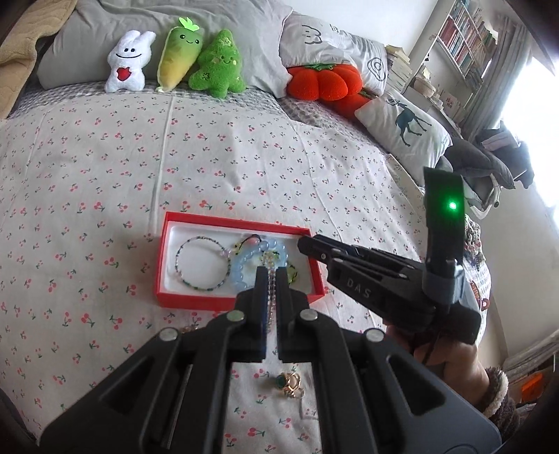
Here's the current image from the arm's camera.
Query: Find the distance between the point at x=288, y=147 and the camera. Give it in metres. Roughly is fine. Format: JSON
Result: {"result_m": 0.44}
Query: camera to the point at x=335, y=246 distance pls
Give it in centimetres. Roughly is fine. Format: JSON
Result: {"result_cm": 20}
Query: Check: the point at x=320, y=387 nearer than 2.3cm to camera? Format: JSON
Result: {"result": false}
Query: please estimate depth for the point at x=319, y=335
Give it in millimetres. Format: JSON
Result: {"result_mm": 67}
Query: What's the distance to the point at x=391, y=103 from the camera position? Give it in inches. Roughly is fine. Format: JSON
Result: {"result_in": 27}
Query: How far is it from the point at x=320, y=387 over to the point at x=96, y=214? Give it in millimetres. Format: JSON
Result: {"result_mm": 301}
